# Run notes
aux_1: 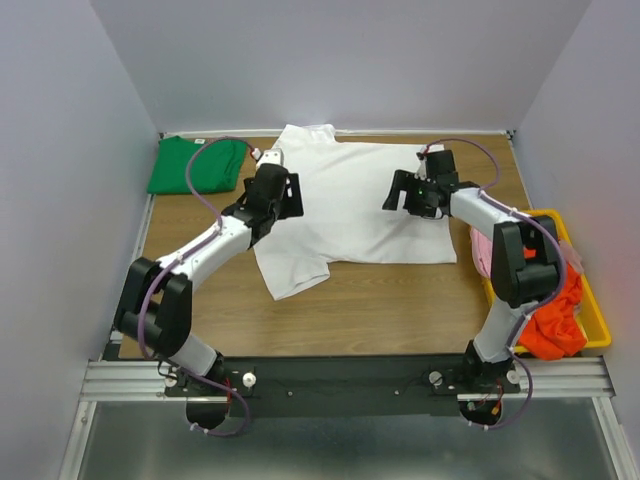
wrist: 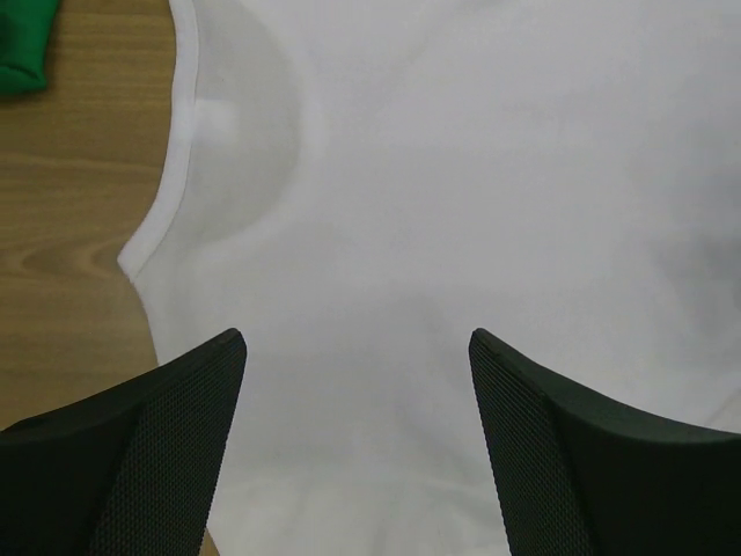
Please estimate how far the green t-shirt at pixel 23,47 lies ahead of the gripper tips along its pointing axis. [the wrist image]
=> Approximately 0.168m
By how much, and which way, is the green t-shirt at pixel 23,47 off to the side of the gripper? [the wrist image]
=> 0.179m to the left
